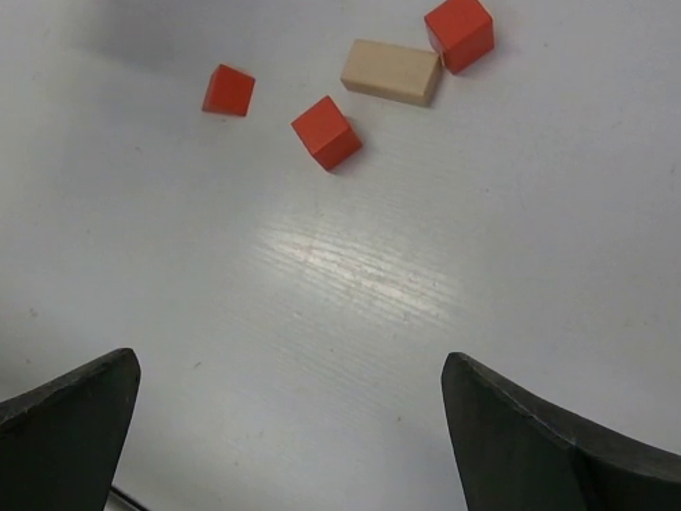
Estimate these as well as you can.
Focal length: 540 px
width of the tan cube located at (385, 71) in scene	3.3 cm
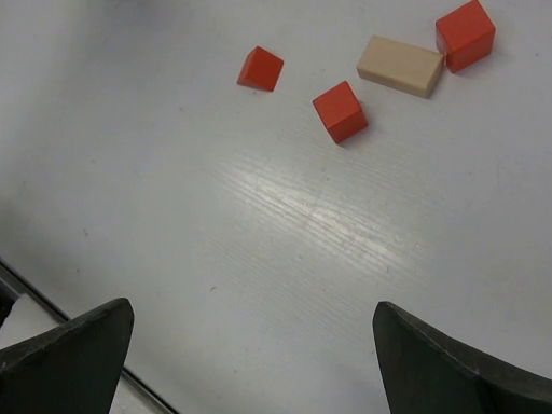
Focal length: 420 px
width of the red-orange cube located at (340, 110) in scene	2.9 cm
